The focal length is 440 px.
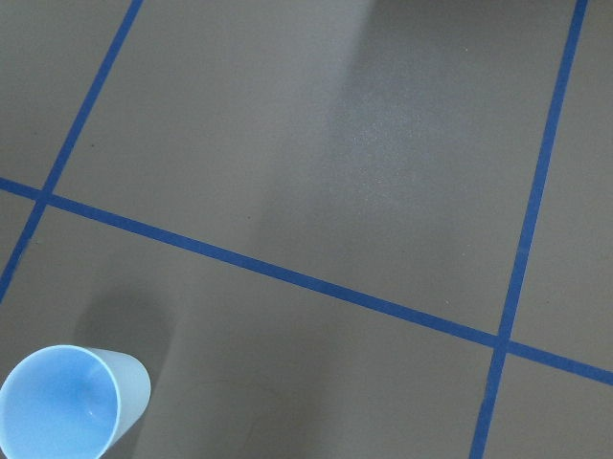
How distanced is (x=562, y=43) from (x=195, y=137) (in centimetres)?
34.7

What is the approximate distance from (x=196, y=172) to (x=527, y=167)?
287 mm

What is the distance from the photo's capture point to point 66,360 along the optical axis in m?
0.308

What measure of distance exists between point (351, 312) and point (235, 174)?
0.154 metres

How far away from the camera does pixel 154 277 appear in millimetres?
367

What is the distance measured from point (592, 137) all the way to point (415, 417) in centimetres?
28.7

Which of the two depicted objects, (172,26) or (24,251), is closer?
(24,251)

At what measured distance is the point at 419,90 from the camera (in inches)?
15.69

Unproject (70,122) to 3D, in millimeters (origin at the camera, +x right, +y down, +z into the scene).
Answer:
(-211, -94, 395)

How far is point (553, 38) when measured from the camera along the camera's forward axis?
40.8cm

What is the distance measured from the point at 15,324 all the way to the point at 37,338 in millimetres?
23

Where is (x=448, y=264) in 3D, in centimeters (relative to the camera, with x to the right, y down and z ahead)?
(11.8, 3.0, 36.7)

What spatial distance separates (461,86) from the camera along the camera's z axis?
399 mm

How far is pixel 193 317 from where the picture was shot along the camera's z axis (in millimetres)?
360

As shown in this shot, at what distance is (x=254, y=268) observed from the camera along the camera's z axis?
0.368 metres

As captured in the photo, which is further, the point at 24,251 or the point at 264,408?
the point at 24,251

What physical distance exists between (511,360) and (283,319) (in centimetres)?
18.6

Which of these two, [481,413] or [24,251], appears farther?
[24,251]

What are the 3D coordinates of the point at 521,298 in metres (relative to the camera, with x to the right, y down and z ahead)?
(0.176, 0.058, 0.361)

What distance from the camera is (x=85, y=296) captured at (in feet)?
1.193

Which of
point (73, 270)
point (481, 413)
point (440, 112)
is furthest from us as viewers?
point (440, 112)

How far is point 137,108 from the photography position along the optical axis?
0.397 m

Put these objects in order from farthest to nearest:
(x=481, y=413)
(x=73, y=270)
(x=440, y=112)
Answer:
(x=440, y=112) > (x=73, y=270) > (x=481, y=413)
